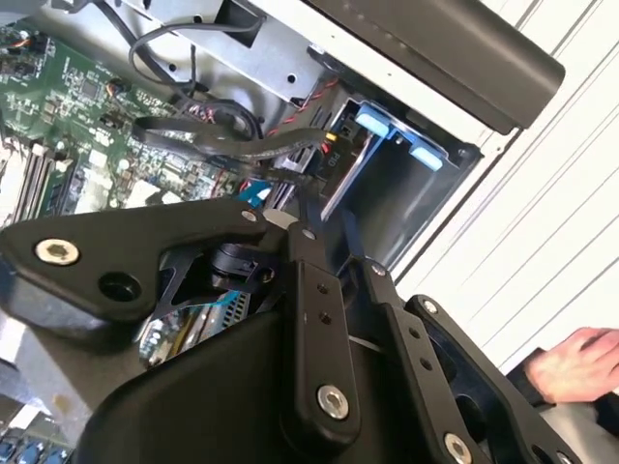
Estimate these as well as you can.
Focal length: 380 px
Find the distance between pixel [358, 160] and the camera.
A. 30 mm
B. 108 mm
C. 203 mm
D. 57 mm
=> C
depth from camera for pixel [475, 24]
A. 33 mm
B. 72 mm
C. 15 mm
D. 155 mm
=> D
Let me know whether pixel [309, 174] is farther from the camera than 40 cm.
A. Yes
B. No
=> B
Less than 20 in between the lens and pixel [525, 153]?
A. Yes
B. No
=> A
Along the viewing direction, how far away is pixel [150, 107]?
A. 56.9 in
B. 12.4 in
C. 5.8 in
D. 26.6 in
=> B
